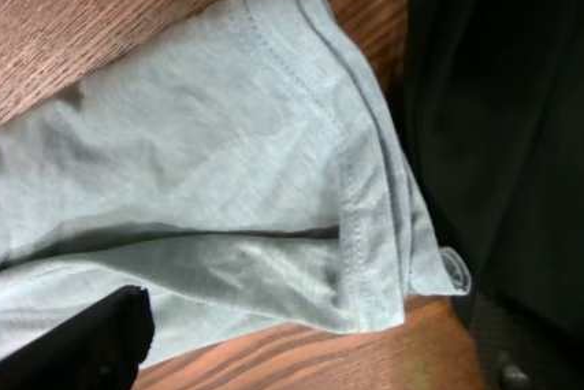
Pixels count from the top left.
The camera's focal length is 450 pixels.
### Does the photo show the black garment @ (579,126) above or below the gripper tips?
above

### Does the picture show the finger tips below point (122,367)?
no

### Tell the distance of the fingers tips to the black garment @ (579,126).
0.129 m

